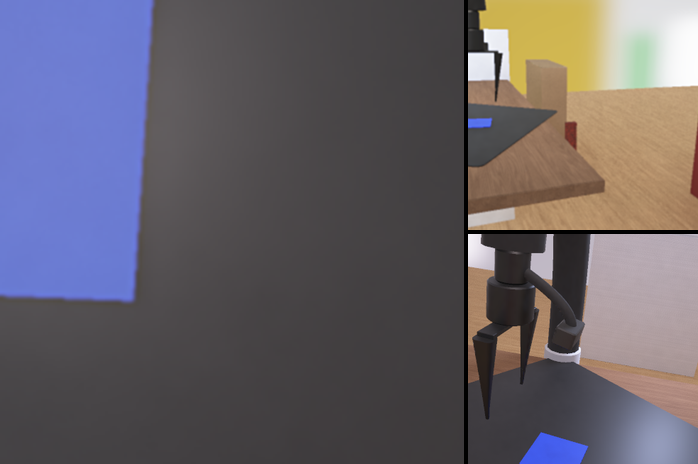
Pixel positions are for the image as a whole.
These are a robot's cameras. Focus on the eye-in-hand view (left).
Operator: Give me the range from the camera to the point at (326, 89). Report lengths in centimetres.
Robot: about 20.8 centimeters
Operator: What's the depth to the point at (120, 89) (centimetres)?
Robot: about 19.4 centimeters
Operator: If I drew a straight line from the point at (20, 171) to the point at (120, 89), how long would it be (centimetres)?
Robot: about 3.1 centimeters
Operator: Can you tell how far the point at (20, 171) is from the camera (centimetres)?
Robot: about 19.2 centimeters
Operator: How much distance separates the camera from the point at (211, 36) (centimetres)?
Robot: about 20.0 centimeters
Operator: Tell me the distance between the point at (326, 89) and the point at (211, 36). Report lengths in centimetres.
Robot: about 3.0 centimeters
